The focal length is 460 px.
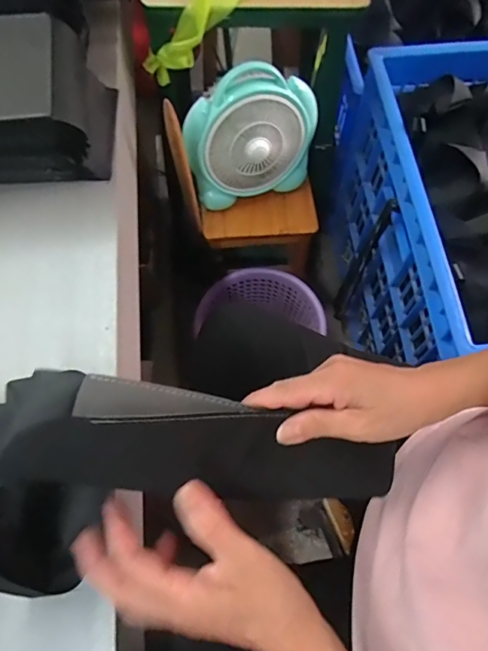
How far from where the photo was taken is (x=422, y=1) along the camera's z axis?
115.9 centimetres

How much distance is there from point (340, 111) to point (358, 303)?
1.494ft

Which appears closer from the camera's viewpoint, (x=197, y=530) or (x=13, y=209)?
(x=197, y=530)

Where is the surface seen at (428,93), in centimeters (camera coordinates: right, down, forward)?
(32.0, -40.1, 79.6)

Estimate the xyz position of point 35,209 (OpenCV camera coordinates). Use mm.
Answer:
(-237, -132, 524)

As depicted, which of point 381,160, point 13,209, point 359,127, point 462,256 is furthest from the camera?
point 359,127

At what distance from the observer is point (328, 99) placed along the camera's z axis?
3.528 feet

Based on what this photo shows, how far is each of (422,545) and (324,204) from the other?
3.473ft

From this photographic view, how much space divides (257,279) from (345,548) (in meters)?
0.613

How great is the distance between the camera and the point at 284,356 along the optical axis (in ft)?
3.580

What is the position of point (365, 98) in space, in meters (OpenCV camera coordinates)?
(0.246, -0.459, 0.931)

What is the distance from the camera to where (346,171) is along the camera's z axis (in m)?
1.093

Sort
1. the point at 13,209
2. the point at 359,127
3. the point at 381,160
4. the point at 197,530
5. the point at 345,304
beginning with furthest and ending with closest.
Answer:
the point at 345,304
the point at 359,127
the point at 381,160
the point at 13,209
the point at 197,530

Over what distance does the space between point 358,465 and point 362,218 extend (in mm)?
768

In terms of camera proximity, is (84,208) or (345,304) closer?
(84,208)

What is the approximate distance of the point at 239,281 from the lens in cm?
104.1

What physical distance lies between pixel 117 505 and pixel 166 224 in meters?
0.786

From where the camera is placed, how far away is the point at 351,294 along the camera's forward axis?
44.48 inches

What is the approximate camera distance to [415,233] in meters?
0.740

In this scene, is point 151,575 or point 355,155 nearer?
point 151,575

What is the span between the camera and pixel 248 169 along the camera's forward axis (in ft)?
2.739

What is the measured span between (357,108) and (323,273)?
0.446 meters

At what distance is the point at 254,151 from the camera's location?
2.629ft
